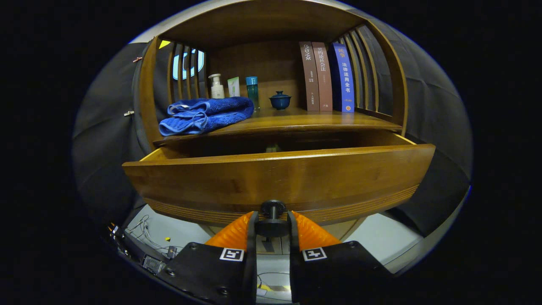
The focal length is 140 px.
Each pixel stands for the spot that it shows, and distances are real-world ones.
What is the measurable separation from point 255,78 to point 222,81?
181 mm

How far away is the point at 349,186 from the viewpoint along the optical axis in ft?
0.442

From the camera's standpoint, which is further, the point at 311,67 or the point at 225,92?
the point at 225,92

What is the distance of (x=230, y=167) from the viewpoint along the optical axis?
0.126 metres

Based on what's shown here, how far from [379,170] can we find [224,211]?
195mm

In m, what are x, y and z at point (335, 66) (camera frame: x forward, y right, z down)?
(0.274, 0.173, -0.295)

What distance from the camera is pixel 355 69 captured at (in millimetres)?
283

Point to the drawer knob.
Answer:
(272, 210)

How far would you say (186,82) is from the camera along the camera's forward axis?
0.309 m

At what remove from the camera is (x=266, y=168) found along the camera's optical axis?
126mm

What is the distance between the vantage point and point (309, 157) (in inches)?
4.76

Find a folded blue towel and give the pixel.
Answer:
(206, 114)

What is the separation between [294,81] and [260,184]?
0.480m

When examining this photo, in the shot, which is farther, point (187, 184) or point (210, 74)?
point (210, 74)

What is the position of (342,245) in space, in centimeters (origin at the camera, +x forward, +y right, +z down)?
(6.3, 4.3, 6.4)

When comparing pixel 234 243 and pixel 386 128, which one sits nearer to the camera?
pixel 234 243

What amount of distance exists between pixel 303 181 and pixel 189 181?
4.97 inches

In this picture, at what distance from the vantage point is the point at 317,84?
1.019 ft

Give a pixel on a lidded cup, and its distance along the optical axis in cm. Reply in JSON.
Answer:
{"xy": [279, 101], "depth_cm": 37.5}

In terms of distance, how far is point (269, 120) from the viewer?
0.250 metres
